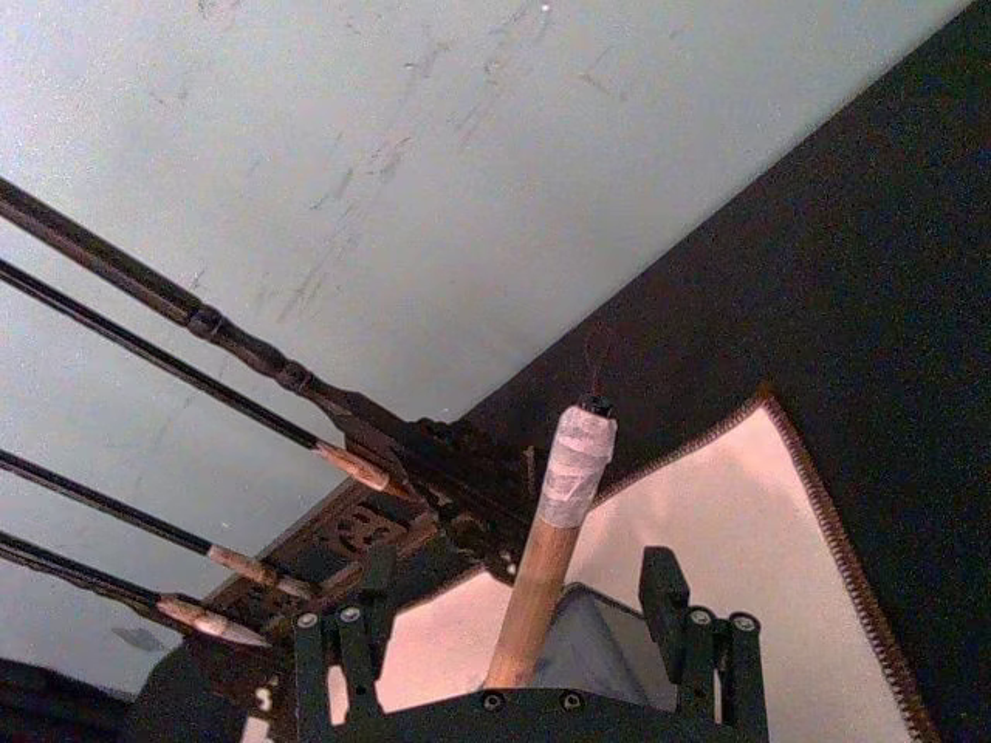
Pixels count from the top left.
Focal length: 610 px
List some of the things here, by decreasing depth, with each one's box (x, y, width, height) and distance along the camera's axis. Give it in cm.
white cloth mat: [378, 409, 534, 334], 24.6 cm
gray plastic object: [531, 584, 146, 126], 20.7 cm

